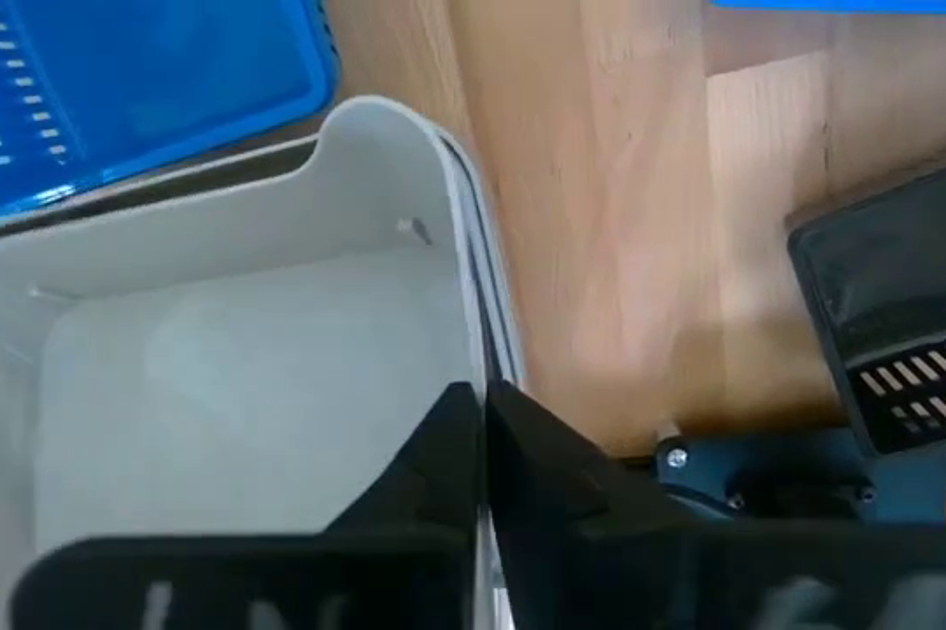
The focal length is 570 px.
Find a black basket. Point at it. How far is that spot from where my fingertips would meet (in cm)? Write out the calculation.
Where the fingertips would meet: at (481, 412), depth ≈ 10.9 cm
Black basket: at (887, 254), depth ≈ 24.8 cm
Forward = object depth − fingertip depth = 24.8 − 10.9 = 13.9 cm
Right of the fingertips ≈ 19.4 cm
Down from the fingertips ≈ -4.6 cm
Straight-line distance = √(forward² + right² + down²) = √(13.9² + 19.4² + (-4.6)²) = 24.3 cm
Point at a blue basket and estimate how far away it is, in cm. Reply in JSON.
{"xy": [53, 95], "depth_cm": 28.5}
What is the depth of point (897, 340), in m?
0.26
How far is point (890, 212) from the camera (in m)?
0.24
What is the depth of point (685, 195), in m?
0.26
